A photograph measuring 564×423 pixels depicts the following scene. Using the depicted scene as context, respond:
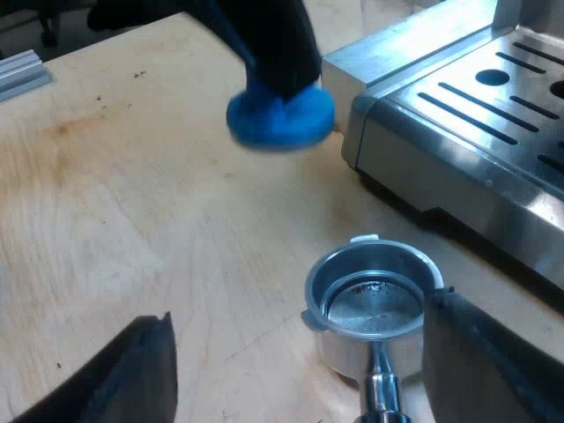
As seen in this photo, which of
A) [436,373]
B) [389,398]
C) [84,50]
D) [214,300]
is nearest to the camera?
[436,373]

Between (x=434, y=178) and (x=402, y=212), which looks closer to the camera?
(x=434, y=178)

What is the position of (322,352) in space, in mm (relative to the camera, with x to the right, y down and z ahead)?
(15, 59, 242)

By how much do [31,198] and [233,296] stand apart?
0.182 meters

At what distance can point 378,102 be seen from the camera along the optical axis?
1.015 ft

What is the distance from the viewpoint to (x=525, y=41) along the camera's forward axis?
13.15 inches

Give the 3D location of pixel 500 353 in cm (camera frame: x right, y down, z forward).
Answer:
(3.3, 2.1, 8.6)

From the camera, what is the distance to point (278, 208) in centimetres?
34.0

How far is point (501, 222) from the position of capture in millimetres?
253

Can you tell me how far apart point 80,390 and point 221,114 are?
368 mm

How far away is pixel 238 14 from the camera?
205 millimetres

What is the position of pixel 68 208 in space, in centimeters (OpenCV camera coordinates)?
(-15.0, -0.9, 36.7)

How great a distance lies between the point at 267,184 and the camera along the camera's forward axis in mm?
359

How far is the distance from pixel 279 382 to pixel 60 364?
114mm

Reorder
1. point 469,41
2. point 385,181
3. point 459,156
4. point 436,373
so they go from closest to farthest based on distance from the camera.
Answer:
point 436,373
point 459,156
point 385,181
point 469,41

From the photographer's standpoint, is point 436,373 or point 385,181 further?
point 385,181

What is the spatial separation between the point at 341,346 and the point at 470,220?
3.82 inches

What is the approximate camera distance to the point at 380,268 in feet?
0.856

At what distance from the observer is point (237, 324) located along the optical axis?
279 millimetres

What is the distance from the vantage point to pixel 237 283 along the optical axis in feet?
0.982

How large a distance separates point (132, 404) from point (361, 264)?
7.07 inches

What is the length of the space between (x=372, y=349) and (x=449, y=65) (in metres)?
0.192

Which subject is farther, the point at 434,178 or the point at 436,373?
the point at 434,178
